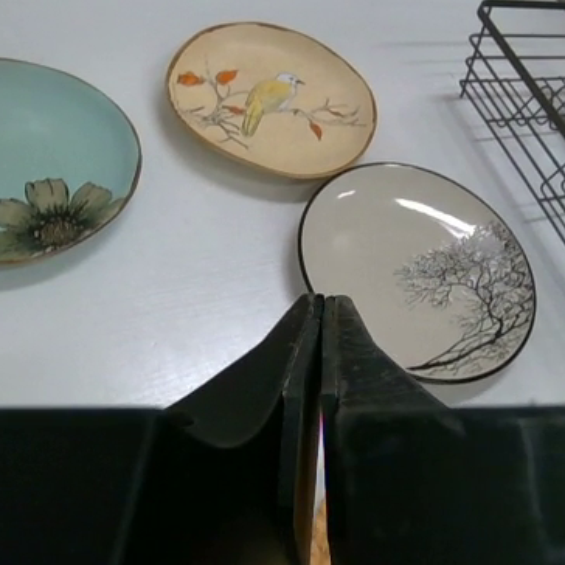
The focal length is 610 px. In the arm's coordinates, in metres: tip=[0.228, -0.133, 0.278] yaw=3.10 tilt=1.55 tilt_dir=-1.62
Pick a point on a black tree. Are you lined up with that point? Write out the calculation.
Black tree: at (481, 272)
Spot straight below the gripper: (196, 537)
Error right in the image ≈ 0.216 m
Error up in the image ≈ 0.227 m
Image right, in the arm's axes = (cos(yaw), sin(yaw)) = (cos(3.10), sin(3.10)) = (-0.999, 0.042)
Image up, in the arm's axes = (-sin(yaw), cos(yaw)) = (-0.042, -0.999)
Move = error right × image right + error up × image up = 0.216 × (-0.999, 0.042) + 0.227 × (-0.042, -0.999) = (-0.225, -0.218) m
New position = tip + move = (0.228, -0.133) + (-0.225, -0.218) = (0.003, -0.351) m
Distance to move = √((-0.225)² + (-0.218)²) = 0.313 m
Lined up (within 0.02 m)? 0.313 ≥ 0.02, so no
